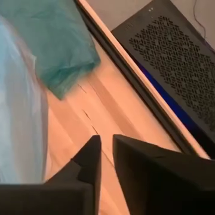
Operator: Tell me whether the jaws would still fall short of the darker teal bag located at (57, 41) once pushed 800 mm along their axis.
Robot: No.
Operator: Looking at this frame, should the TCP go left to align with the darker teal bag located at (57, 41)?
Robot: Yes.
